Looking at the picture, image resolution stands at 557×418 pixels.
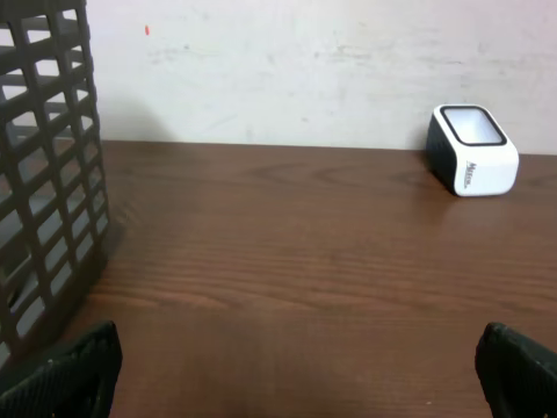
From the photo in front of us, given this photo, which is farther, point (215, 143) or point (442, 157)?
point (215, 143)

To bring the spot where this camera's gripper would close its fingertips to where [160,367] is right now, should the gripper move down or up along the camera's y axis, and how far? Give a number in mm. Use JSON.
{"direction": "down", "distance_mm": 80}

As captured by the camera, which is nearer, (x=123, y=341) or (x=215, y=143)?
(x=123, y=341)

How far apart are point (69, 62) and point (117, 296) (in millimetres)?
189

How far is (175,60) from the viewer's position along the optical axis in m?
0.544

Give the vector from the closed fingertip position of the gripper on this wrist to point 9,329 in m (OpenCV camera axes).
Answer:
(-0.159, 0.036, 0.129)

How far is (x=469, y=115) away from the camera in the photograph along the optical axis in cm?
49.7

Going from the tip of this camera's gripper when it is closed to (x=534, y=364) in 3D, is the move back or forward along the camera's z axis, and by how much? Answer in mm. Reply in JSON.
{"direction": "back", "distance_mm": 23}

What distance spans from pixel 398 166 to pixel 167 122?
35.8 centimetres

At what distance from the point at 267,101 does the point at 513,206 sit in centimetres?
36.6

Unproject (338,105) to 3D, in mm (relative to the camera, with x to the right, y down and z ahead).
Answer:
(91, -157, 566)

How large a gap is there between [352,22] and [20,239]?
0.465 m

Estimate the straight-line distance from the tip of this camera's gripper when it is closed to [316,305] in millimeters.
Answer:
235

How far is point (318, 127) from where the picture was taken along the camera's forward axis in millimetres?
585

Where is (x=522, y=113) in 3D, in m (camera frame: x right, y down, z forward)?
(0.376, -0.147, 0.558)

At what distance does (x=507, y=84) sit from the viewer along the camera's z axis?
0.537 m

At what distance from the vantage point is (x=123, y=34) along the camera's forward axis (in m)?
0.529

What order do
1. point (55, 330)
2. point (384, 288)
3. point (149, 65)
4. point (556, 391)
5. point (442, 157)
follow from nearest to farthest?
point (556, 391) → point (55, 330) → point (384, 288) → point (442, 157) → point (149, 65)

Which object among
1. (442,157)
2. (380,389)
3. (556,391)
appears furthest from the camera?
(442,157)

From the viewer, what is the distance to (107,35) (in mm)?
532

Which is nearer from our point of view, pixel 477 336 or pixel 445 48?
pixel 477 336

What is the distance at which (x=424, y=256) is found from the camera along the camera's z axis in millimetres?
378

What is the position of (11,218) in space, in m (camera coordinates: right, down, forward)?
(-0.155, 0.006, 0.225)

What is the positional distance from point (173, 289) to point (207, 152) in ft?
0.945

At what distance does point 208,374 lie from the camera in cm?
26.9

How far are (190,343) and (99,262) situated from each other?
0.400 ft

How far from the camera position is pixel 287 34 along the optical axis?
519mm
